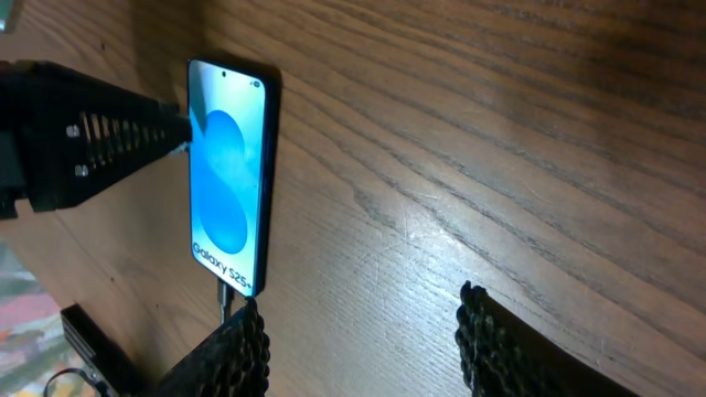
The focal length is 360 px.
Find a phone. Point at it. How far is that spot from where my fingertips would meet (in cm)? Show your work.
Where the fingertips would meet: pixel (349, 328), depth: about 9.5 cm
Phone: pixel (236, 84), depth: about 20.5 cm
Ahead = object depth - fingertip depth = 20.5 - 9.5 = 11.0 cm
Right of the fingertips: about -6.5 cm
Down from the fingertips: about -9.9 cm
Total distance = sqrt(ahead^2 + right^2 + down^2) = sqrt(11.0^2 + (-6.5)^2 + (-9.9)^2) = 16.2 cm
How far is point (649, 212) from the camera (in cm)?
12.3
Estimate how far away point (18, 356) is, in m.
0.899
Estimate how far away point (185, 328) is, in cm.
35.0
